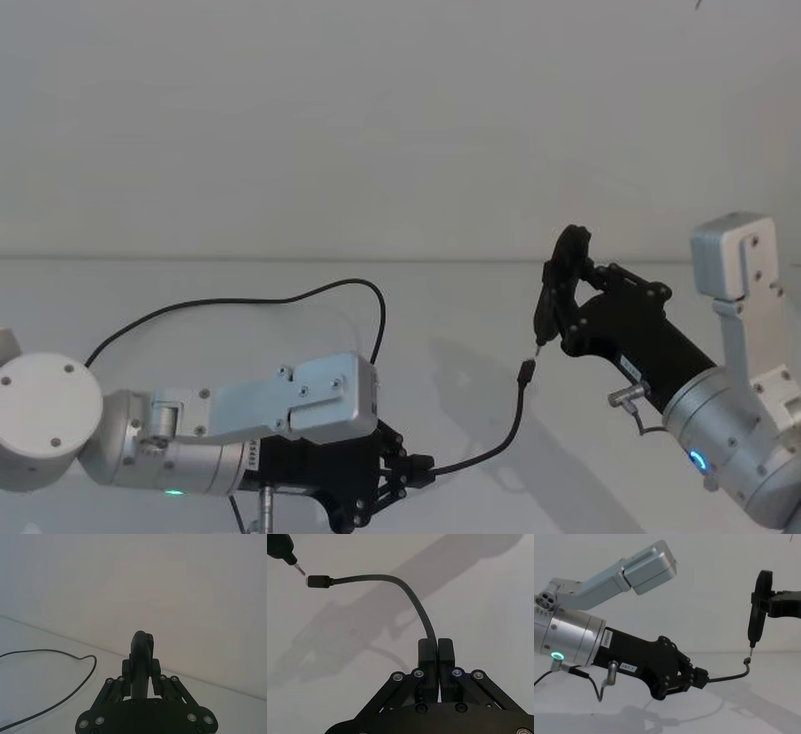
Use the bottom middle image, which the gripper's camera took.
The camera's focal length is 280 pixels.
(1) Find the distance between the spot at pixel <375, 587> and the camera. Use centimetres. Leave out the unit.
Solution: 38.9
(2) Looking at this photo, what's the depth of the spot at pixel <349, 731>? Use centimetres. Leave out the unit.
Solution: 11.3
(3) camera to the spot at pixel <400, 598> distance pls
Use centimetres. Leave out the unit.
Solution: 35.7
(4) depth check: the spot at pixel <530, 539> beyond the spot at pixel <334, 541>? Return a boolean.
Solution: false
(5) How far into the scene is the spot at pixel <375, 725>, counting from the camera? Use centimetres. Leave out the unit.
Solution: 11.4
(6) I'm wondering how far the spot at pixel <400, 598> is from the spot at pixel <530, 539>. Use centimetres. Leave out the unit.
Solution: 17.4
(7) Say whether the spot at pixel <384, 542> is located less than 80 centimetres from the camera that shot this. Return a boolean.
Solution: true
